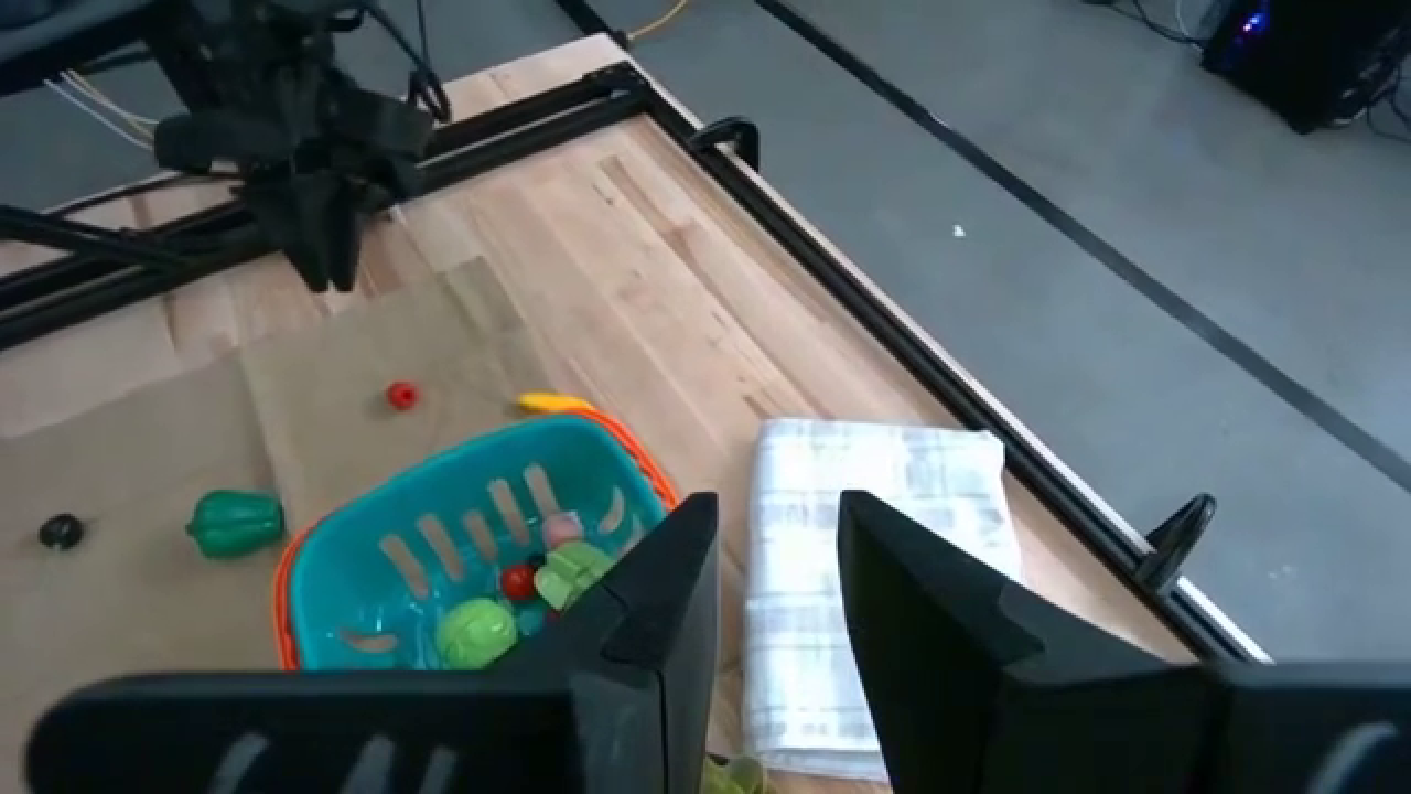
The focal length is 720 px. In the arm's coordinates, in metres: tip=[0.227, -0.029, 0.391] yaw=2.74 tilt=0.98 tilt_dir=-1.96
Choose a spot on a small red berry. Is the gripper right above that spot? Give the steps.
Small red berry: pixel (516, 581)
Going straight down, the gripper lands: below the image
Gap right in the image ≈ -0.160 m
Gap up in the image ≈ 0.141 m
Image right, in the arm's axes = (cos(yaw), sin(yaw)) = (cos(2.74), sin(2.74)) = (-0.920, 0.391)
Image up, in the arm's axes = (-sin(yaw), cos(yaw)) = (-0.391, -0.920)
Move = gap right * image right + gap up * image up = -0.160 * (-0.920, 0.391) + 0.141 * (-0.391, -0.920) = (0.092, -0.192) m
New position = tip + move = (0.227, -0.029) + (0.092, -0.192) = (0.319, -0.221) m
Distance to move = sqrt(0.092^2 + (-0.192)^2) = 0.213 m
Lined up (within 0.02 m)? 0.213 >= 0.02, so no
